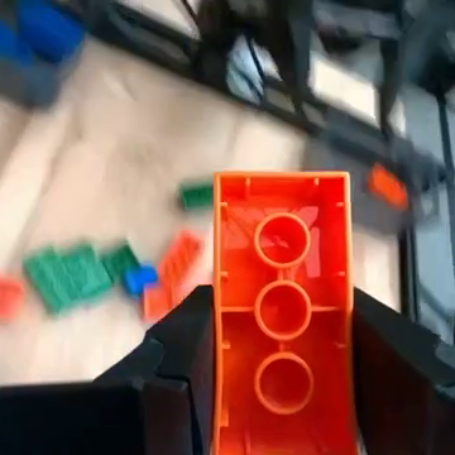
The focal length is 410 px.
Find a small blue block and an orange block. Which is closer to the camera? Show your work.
Small blue block: pixel (138, 278), depth ≈ 42.4 cm
Orange block: pixel (285, 411), depth ≈ 9.0 cm
Comparison: 9.0 < 42.4
Answer: orange block
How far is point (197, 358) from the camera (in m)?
0.07
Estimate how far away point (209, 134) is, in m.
0.56
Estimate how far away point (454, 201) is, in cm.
215.0
